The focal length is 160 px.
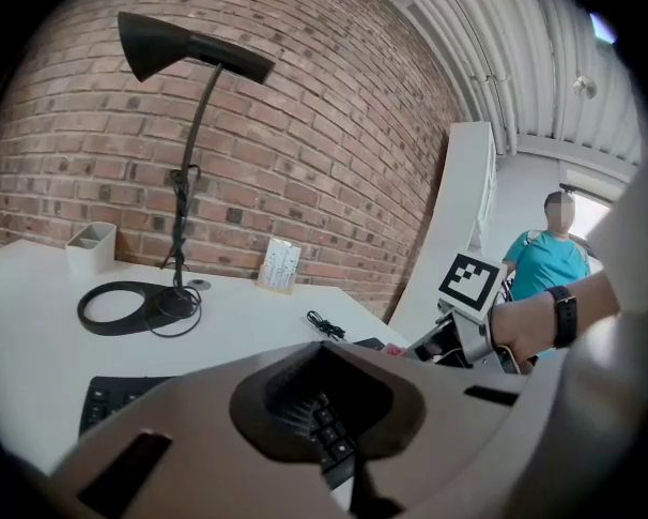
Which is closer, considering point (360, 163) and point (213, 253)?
point (213, 253)

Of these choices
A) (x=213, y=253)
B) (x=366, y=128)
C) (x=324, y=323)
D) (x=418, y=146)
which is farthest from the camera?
(x=418, y=146)

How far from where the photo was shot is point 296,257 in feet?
1.498

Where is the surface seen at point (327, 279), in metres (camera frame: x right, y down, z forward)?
(0.015, 0.083, 0.651)

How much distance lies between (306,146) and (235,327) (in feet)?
1.676

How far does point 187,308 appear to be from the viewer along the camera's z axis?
219 millimetres

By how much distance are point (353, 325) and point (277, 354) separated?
1.116 ft

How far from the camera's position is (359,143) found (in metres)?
0.521

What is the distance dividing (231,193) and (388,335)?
0.557 meters

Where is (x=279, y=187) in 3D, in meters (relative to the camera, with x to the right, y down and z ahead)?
(-0.128, -0.209, 0.438)

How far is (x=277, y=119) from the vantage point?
14.22 inches

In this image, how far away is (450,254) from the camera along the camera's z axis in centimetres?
75.7

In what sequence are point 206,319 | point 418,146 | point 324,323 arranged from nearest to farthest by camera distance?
point 206,319 → point 324,323 → point 418,146

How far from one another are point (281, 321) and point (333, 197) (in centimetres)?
42.9

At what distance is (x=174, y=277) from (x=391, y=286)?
3.350 ft

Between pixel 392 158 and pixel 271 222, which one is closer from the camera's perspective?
pixel 271 222

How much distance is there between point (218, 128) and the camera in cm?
29.7

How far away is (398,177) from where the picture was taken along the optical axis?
0.682m

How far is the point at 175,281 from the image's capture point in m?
0.217

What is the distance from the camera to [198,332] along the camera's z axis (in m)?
0.201

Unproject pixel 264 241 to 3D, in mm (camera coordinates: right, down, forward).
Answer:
(-178, -56, 466)

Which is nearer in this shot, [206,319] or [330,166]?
[206,319]

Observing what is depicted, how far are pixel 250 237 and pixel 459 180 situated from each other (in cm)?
110.0
